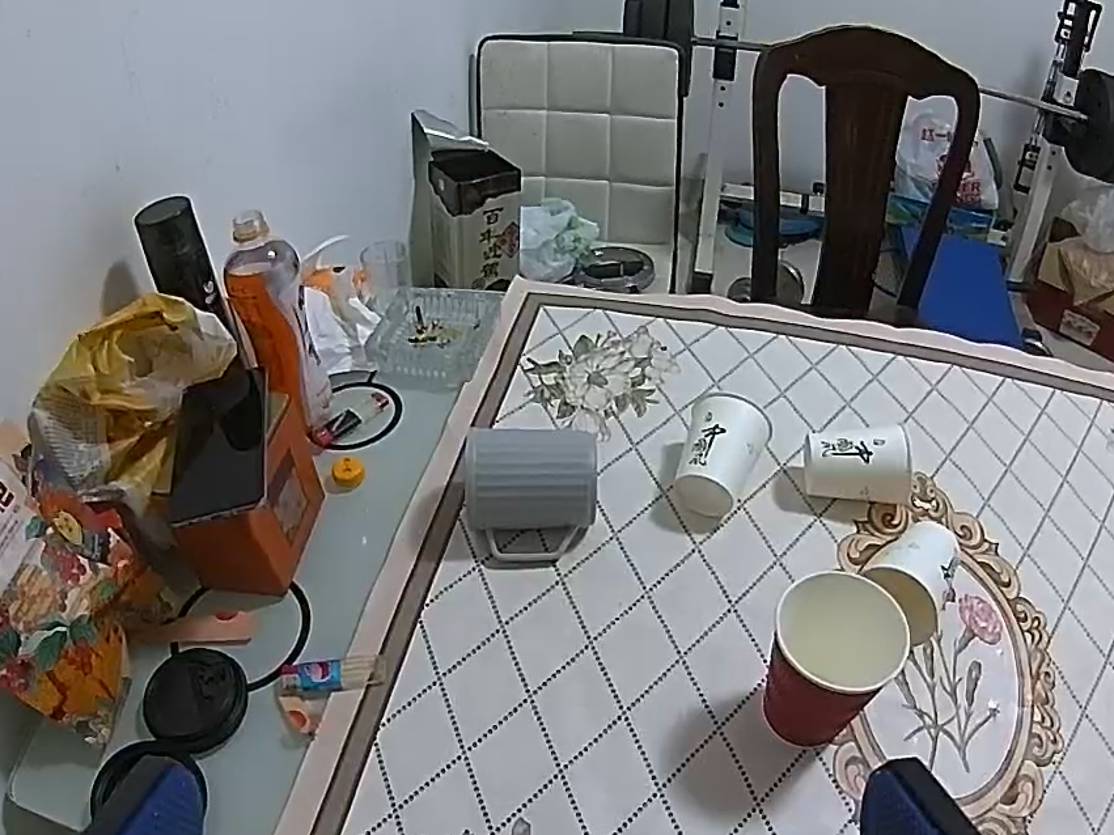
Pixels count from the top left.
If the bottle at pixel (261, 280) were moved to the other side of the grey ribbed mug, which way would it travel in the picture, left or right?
Right
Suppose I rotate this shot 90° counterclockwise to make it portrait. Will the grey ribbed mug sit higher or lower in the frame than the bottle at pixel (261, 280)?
Higher
